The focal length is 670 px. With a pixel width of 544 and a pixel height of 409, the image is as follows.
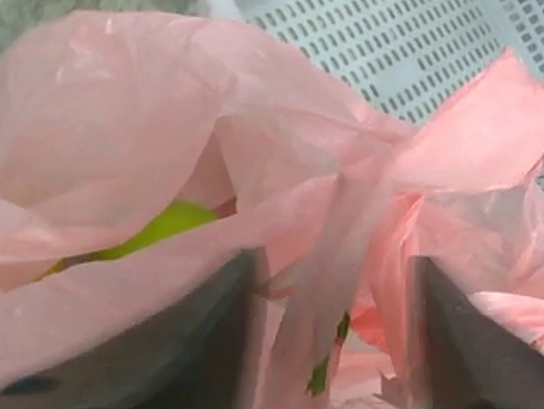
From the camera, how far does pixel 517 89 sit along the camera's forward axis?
0.139 m

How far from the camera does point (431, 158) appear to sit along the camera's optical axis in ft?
0.423

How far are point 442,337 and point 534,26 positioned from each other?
21.00 inches

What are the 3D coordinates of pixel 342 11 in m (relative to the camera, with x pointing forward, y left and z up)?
(0.502, -0.054, 0.147)

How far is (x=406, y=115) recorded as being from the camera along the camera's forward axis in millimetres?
506

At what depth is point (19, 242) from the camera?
230 millimetres

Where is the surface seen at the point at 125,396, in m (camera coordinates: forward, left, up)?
(0.074, 0.015, -0.020)

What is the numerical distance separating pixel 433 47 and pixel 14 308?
421 mm

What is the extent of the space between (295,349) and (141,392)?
73 mm

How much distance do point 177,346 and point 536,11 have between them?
0.551 metres

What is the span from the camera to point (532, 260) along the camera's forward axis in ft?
0.550

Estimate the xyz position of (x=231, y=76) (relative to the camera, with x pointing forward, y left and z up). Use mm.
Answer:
(196, 11, 37)

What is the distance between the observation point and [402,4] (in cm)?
53.2

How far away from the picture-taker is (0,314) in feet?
0.672

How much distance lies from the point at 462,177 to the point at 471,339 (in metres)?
0.048

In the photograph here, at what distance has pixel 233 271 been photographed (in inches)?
5.11

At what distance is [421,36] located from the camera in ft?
1.741
